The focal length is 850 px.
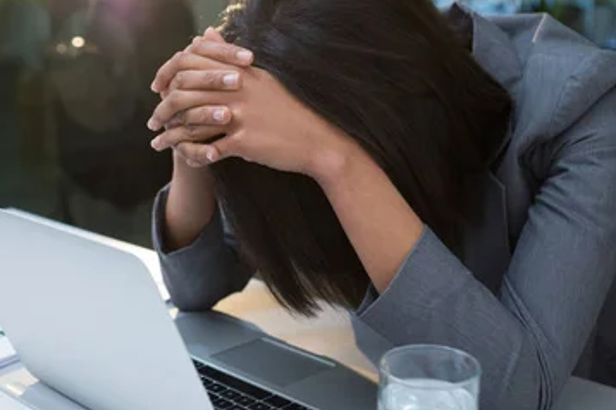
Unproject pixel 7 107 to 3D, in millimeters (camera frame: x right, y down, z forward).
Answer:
(-1117, -362, 3129)

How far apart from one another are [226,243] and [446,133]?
1.06 ft

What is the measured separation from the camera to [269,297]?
1.11 metres

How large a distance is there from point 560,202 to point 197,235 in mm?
440

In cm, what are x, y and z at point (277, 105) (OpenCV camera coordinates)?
(-3, -9, 78)

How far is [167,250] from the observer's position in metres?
1.03

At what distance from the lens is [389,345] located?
90 cm

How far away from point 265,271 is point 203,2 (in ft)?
6.59

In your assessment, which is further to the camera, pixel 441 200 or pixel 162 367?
pixel 441 200

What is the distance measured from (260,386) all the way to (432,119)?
315mm

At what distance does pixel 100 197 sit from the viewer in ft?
10.5

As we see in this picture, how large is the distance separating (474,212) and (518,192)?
0.18 ft

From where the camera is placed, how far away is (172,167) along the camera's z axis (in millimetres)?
1031

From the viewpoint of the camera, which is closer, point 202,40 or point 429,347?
point 429,347

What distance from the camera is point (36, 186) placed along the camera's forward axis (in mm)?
3209

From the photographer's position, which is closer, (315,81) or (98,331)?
(98,331)

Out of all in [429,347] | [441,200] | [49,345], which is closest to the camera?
[429,347]

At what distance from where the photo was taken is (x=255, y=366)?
863mm

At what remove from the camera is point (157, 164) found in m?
2.92

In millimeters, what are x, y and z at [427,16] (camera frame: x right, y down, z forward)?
(122, -192, 885)

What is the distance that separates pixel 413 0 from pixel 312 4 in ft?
0.39

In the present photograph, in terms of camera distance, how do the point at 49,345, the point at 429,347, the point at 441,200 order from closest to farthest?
the point at 429,347 < the point at 49,345 < the point at 441,200

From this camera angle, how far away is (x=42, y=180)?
3205 millimetres
